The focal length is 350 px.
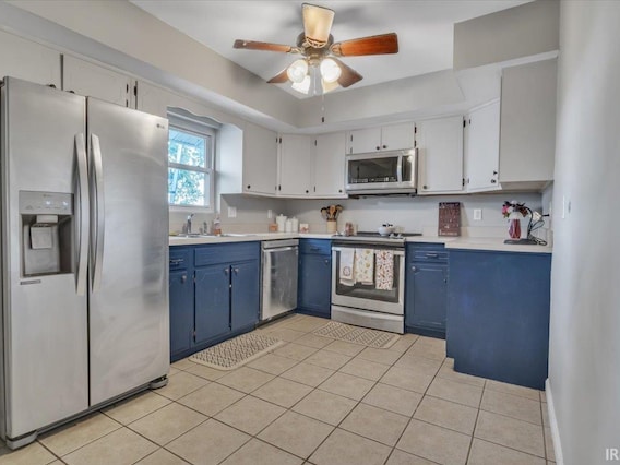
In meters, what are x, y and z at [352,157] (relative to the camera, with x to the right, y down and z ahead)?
(0.48, -0.87, 4.10)

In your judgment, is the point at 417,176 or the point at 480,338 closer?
the point at 480,338

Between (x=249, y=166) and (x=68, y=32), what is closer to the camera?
(x=68, y=32)

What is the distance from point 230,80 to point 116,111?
1.45 metres

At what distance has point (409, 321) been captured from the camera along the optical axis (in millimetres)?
3448

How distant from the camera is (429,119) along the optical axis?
3720mm

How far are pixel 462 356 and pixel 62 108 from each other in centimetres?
293

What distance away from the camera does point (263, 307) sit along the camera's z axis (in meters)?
3.55

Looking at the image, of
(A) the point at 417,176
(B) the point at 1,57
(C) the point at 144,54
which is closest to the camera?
(B) the point at 1,57

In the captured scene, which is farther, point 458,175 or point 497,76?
point 458,175

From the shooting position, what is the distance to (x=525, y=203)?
3.41 meters

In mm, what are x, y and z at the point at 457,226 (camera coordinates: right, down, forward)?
(1566, -64, 3781)

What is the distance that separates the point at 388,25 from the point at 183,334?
9.16 ft

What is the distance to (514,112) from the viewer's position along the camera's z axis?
256cm

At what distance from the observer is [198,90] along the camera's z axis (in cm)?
299

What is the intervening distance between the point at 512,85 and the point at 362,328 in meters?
2.47

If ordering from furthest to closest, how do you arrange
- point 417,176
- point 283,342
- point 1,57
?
point 417,176 > point 283,342 > point 1,57

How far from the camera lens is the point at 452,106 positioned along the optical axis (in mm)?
3367

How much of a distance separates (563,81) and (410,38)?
1190 millimetres

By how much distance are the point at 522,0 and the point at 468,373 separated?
256 cm

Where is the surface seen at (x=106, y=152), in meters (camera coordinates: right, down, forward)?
(-1.14, -0.45, 1.94)

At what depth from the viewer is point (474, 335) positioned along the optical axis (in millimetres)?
2537

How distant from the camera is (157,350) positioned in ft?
7.32
